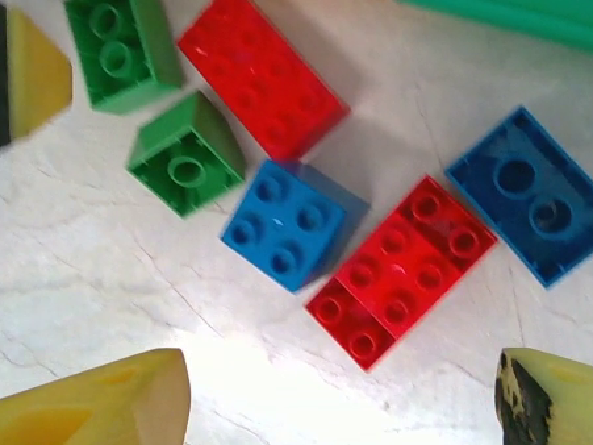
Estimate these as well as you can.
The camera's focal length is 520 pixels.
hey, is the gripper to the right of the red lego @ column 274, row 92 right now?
yes

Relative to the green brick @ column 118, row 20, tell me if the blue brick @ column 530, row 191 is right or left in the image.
right

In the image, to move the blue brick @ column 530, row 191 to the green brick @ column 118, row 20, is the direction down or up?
up

